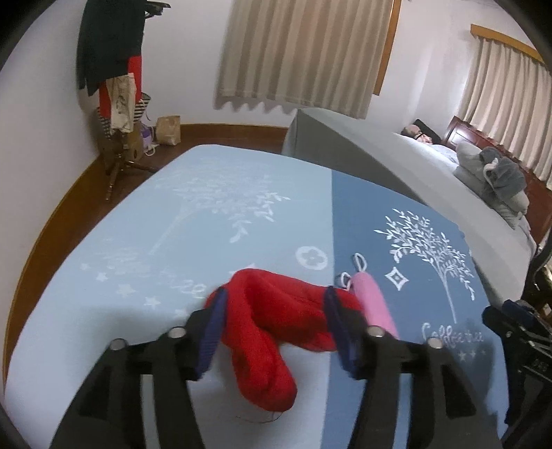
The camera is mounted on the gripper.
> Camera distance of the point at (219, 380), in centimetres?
approximately 11.1 centimetres
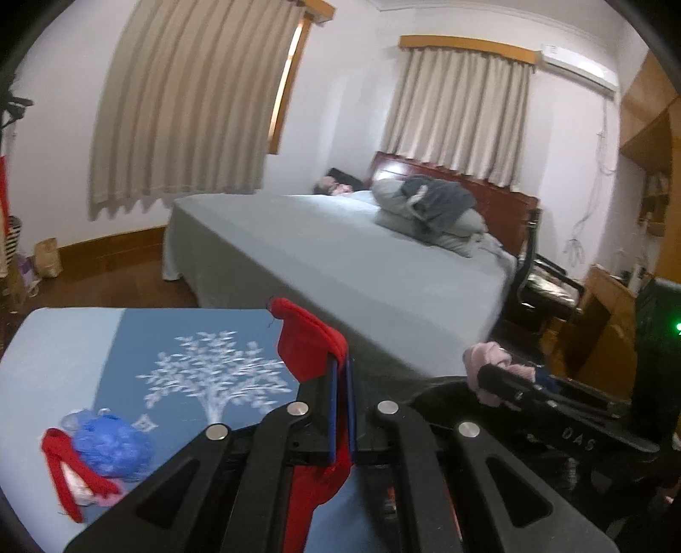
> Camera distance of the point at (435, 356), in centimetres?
approximately 53.8 centimetres
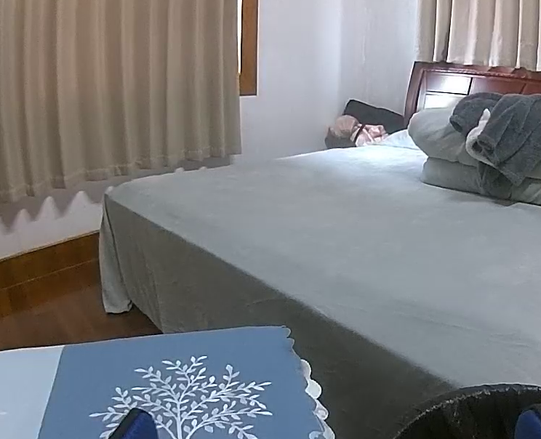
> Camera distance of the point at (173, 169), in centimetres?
approximately 239.7 centimetres
